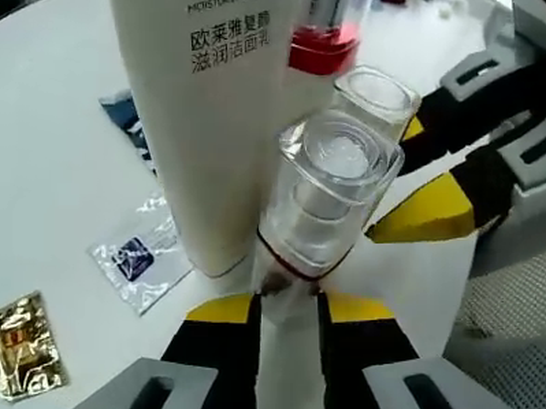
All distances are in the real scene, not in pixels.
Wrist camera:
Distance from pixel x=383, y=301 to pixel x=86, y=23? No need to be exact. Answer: 590mm
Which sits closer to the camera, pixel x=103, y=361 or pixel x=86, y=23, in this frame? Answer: pixel x=103, y=361
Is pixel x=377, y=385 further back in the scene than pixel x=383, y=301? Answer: nope
